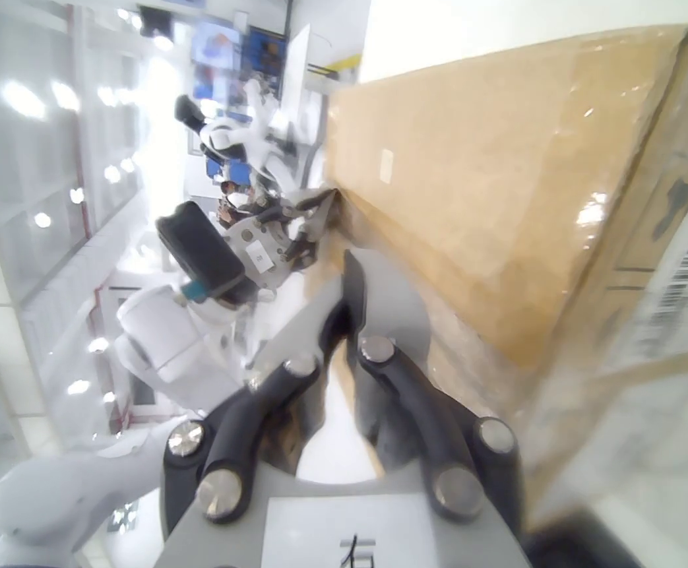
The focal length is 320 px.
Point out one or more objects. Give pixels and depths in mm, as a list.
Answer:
- box (496, 206): 110 mm

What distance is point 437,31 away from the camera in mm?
404

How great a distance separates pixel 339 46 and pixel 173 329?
381.3 cm

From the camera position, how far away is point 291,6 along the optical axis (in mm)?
5227

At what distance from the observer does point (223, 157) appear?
2268mm

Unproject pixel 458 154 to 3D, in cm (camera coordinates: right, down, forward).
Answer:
(4.6, -5.2, 12.6)

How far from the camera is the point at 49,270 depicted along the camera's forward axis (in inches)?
200.74

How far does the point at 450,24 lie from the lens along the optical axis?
379 mm

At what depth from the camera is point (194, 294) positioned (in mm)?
231

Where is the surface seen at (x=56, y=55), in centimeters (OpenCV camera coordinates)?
(-436.3, -345.1, 441.9)

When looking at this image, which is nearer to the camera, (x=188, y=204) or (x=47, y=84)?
(x=188, y=204)

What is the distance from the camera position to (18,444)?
4.540m

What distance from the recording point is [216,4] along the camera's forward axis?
15.986 ft

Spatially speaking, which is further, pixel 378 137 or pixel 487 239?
pixel 378 137

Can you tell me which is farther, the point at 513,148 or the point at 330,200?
the point at 330,200

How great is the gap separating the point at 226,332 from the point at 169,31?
21.757 feet

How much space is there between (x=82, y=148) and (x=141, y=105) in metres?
1.248

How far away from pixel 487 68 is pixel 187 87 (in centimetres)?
654.8
